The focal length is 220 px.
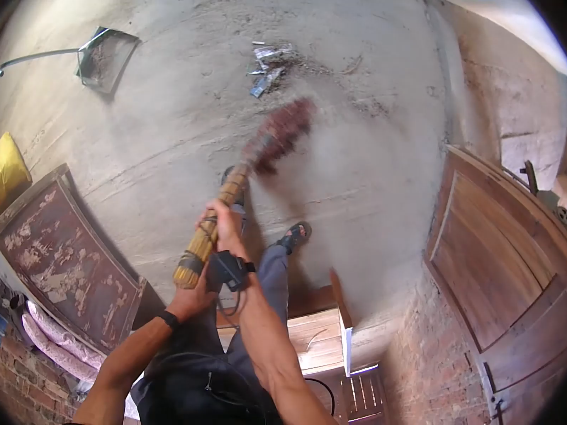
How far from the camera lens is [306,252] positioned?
118.8cm

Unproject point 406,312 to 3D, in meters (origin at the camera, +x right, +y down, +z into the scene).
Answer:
(1.252, 0.992, 1.767)

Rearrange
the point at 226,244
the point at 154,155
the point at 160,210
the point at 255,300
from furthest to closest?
the point at 160,210 → the point at 154,155 → the point at 226,244 → the point at 255,300

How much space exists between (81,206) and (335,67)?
1.428 metres

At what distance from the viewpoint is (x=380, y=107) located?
78.1cm

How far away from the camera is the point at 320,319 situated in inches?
43.41

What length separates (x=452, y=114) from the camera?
75.3cm

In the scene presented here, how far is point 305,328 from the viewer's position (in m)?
1.146

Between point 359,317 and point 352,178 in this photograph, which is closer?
point 352,178

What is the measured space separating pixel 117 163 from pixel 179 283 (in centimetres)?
84.6

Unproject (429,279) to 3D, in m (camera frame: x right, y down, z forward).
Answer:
(1.079, 0.487, 1.281)

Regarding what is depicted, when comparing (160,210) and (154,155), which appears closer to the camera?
(154,155)

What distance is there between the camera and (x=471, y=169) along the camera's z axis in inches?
27.50

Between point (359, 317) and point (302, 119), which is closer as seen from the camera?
point (302, 119)

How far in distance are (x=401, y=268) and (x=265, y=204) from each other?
3.673 ft

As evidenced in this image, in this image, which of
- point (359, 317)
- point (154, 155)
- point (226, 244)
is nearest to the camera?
point (226, 244)

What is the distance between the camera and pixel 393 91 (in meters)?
0.740

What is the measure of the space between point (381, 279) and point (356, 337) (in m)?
1.033

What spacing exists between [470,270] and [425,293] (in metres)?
0.685

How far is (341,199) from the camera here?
3.426ft

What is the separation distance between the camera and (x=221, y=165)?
885mm

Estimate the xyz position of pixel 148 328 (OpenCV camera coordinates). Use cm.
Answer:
(-27.5, 24.1, 33.9)

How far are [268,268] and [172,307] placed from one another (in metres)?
0.551
